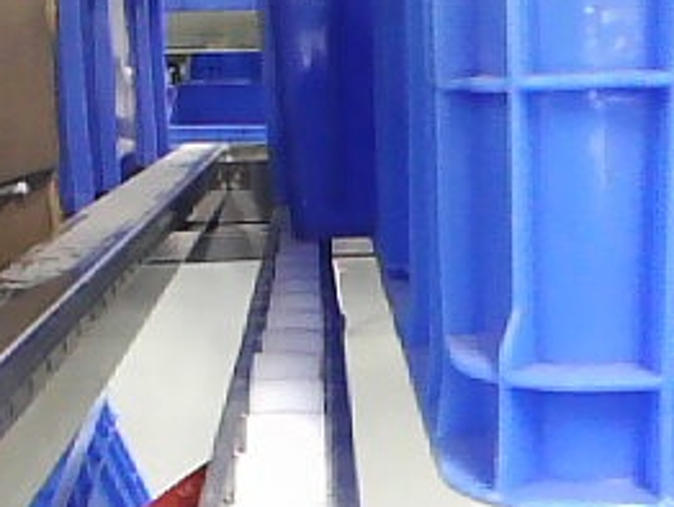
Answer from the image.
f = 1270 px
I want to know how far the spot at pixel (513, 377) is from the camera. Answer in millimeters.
240 mm
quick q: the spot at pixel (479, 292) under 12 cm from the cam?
no
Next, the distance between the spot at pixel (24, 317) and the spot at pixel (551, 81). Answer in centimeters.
22.0 cm
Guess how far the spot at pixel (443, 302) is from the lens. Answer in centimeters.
27.7 cm
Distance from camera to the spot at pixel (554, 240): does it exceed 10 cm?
yes
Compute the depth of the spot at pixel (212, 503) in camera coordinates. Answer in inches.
11.7 in
